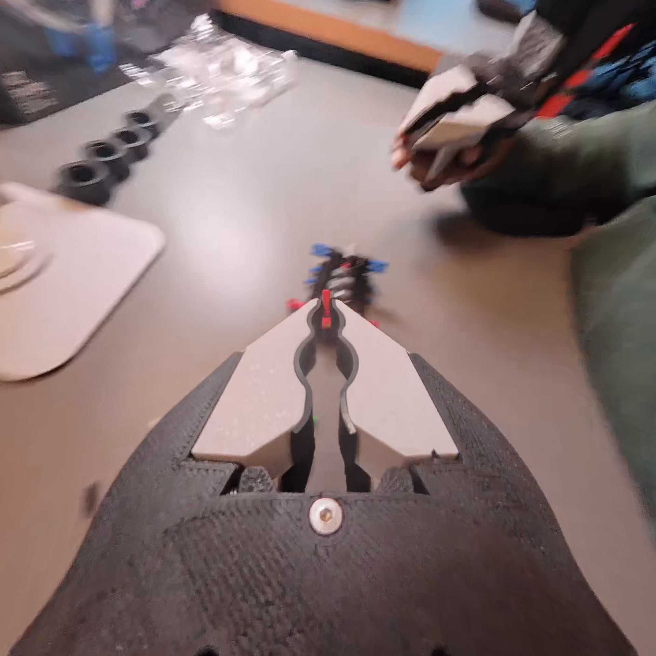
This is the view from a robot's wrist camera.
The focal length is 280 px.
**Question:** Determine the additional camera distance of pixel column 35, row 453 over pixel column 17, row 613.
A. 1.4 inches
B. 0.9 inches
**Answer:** A

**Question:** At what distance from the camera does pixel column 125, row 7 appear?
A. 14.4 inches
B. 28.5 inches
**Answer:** A

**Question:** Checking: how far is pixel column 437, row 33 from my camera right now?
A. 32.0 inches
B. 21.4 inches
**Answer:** B

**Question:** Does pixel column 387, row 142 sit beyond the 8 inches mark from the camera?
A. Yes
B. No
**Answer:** A

